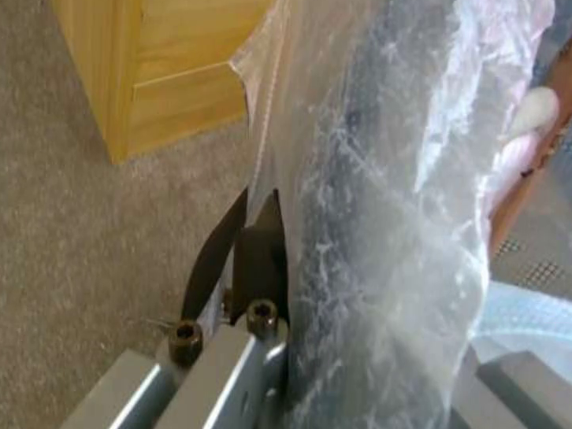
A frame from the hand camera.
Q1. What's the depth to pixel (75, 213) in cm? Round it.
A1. 39 centimetres

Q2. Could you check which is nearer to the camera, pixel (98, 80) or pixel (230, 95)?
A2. pixel (98, 80)

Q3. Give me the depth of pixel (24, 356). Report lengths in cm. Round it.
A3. 32 centimetres

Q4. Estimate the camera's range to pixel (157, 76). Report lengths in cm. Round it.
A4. 39 centimetres

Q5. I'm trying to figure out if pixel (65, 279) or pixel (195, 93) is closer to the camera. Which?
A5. pixel (65, 279)

